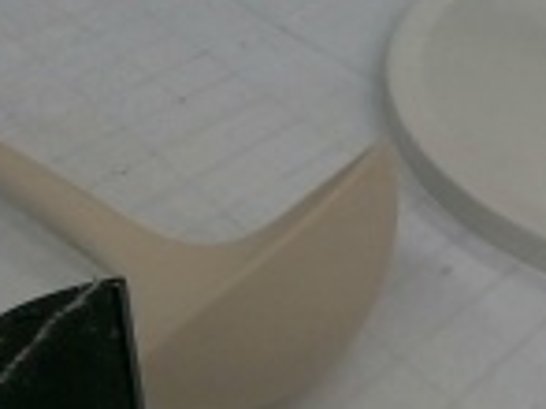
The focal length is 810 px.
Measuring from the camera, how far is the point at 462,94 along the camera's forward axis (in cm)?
26.9

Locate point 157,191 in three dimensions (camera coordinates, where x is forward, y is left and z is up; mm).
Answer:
(268, 35, 4)

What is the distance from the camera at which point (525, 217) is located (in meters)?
0.223

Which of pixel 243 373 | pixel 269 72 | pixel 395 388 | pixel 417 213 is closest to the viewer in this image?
pixel 243 373

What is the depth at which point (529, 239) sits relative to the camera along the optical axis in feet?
0.723

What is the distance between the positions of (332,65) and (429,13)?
0.042m

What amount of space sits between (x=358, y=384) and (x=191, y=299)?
0.053m

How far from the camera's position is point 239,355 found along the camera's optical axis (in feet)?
0.532

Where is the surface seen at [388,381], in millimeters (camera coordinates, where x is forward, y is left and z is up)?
(201, -29, -45)

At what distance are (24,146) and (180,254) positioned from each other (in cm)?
8.5

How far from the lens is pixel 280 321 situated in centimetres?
16.3

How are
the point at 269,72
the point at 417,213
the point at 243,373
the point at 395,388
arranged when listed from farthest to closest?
the point at 269,72
the point at 417,213
the point at 395,388
the point at 243,373

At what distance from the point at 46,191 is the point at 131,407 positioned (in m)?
0.176

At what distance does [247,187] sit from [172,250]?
38 millimetres

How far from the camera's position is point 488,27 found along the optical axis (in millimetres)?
298

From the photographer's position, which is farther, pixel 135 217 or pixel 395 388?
pixel 135 217

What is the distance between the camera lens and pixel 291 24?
0.334m

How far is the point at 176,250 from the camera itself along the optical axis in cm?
23.6

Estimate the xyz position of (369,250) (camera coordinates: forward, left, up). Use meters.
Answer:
(0.174, -0.021, -0.010)

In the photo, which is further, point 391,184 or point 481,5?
point 481,5

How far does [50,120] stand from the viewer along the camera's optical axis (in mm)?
301

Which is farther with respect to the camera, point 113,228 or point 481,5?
point 481,5

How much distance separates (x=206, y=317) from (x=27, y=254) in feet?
0.367
